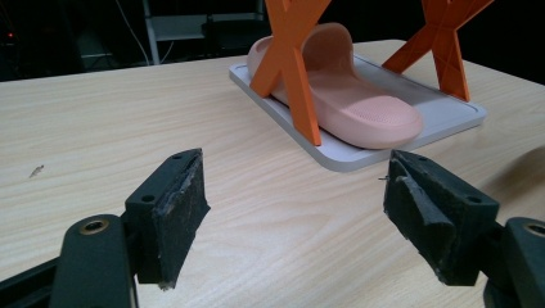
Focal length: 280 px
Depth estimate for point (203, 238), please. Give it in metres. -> 0.186
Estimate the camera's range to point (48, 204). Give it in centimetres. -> 20.1
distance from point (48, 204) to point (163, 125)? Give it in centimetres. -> 12.6
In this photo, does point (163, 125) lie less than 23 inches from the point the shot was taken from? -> Yes.
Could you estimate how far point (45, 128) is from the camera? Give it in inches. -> 11.0
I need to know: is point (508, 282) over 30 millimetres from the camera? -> Yes.
